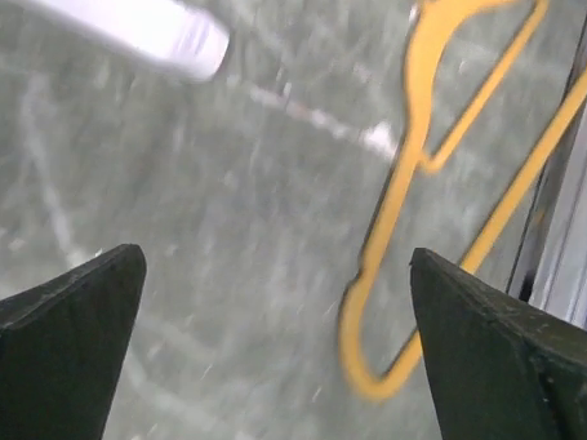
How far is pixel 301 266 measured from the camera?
0.943ft

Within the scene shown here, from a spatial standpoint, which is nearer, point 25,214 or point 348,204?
point 25,214

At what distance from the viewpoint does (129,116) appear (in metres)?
0.246

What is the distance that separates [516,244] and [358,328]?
132 mm

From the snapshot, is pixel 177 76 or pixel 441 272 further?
pixel 177 76

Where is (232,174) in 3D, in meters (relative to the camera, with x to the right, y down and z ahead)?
(-0.032, -0.024, 0.268)

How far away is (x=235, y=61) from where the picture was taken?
263 millimetres

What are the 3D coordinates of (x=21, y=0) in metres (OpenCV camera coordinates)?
(-0.123, -0.099, 0.223)

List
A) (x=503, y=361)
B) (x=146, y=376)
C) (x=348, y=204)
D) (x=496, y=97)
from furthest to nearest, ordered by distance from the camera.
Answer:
(x=496, y=97), (x=348, y=204), (x=146, y=376), (x=503, y=361)

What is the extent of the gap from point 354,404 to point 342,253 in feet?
0.305

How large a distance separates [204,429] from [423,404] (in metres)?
0.143

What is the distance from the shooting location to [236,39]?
262mm

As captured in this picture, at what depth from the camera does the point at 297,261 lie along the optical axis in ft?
0.939

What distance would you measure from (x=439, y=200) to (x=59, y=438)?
26.2cm

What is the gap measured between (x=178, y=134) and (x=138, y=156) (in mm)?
23

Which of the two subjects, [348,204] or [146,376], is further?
[348,204]

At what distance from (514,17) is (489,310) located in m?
0.295

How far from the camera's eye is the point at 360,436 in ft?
1.026

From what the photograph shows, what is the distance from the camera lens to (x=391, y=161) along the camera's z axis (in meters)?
0.304

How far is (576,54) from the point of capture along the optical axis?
35.4 centimetres

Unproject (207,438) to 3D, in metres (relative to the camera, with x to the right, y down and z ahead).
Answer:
(-0.046, 0.117, 0.276)

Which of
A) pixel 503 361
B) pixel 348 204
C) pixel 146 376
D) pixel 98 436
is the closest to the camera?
pixel 503 361

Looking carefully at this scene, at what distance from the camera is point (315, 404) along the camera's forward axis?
29.9cm
